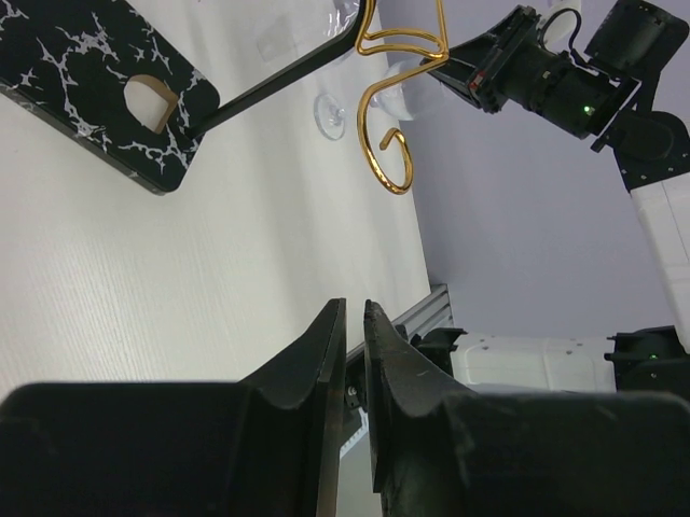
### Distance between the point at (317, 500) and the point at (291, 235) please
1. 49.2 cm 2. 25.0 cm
1. 49.2 cm

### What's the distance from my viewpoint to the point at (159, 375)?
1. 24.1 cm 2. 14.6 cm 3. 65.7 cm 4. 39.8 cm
4. 39.8 cm

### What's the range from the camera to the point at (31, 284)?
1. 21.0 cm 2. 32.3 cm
2. 32.3 cm

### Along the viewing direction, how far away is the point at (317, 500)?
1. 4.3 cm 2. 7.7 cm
2. 7.7 cm

